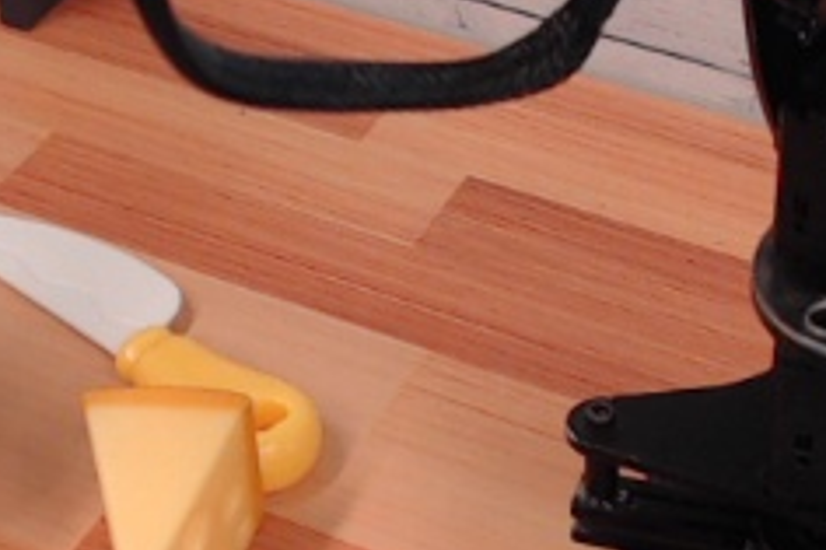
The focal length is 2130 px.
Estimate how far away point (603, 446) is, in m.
0.372
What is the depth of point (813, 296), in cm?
32.9
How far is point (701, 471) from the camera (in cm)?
36.6
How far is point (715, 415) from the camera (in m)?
0.376
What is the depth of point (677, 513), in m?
0.384
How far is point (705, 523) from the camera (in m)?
0.382
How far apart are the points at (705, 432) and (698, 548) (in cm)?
2.3
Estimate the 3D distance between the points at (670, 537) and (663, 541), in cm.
0.2
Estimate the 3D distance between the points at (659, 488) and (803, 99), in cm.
10.0
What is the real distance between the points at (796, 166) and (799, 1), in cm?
4.4
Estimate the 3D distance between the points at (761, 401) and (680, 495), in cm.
2.4
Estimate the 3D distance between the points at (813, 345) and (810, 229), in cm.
1.8
